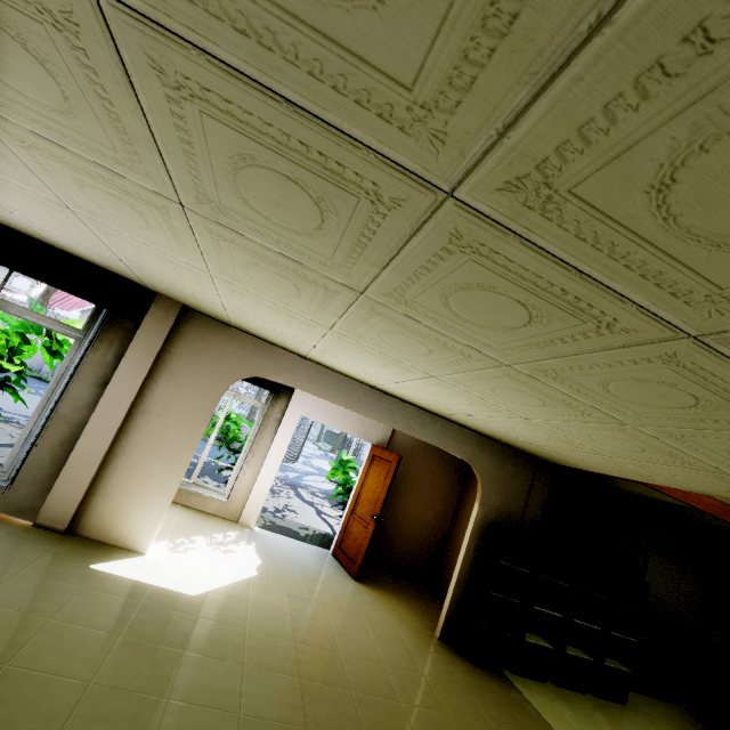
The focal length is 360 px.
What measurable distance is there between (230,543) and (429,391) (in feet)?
12.6

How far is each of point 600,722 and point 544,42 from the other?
22.0 feet

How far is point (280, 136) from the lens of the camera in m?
1.10

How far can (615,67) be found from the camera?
634 mm

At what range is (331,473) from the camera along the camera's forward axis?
27.2 feet

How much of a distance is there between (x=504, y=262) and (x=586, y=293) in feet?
0.99

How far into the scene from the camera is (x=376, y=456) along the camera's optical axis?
22.2 feet

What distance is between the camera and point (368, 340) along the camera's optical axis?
288 centimetres

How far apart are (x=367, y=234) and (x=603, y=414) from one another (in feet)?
6.73

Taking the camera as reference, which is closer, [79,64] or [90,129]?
[79,64]

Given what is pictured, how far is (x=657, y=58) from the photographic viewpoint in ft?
1.97

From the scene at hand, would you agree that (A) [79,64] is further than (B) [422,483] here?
No

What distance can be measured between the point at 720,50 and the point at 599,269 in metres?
0.62

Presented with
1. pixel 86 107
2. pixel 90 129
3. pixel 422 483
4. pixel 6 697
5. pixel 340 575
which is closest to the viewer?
pixel 86 107

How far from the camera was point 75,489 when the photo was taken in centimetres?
396

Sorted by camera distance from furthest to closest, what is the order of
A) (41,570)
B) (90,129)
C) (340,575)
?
(340,575) → (41,570) → (90,129)

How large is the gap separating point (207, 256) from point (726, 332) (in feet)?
8.55

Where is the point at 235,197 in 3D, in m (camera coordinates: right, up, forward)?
(-0.55, 0.71, 1.55)

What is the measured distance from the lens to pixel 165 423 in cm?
432

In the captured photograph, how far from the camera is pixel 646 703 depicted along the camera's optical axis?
5559mm

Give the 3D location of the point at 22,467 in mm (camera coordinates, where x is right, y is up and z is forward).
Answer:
(-3657, -1089, 3895)

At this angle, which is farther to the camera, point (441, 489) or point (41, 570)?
point (441, 489)

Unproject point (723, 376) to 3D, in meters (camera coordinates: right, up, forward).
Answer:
(1.42, -0.05, 1.44)
